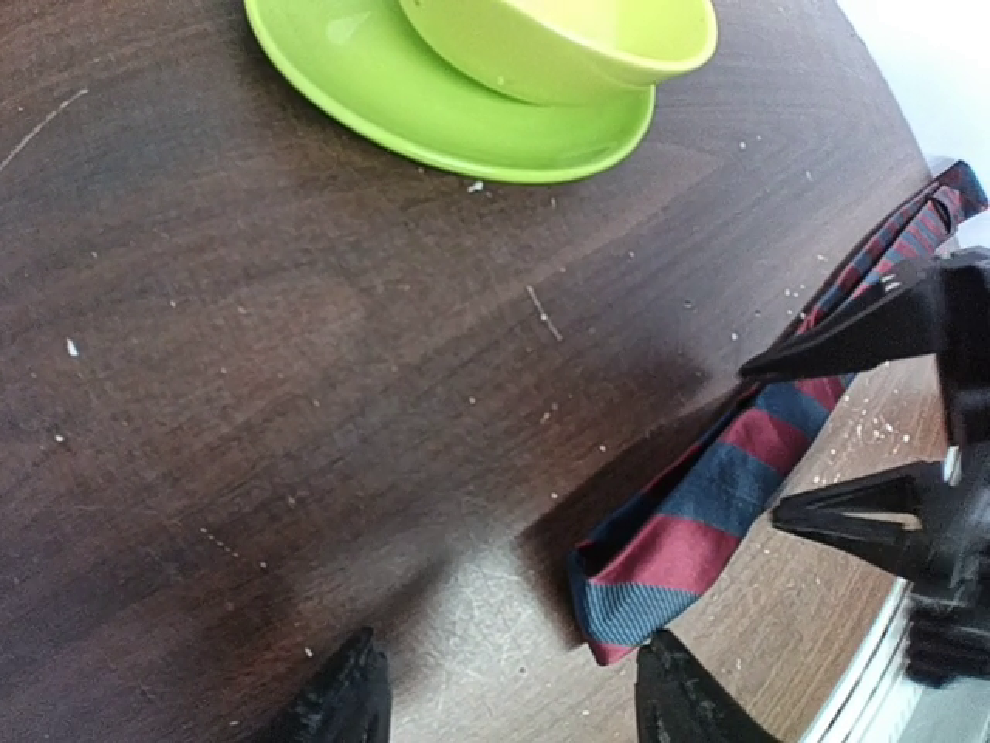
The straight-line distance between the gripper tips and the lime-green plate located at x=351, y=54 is 16.4 cm.
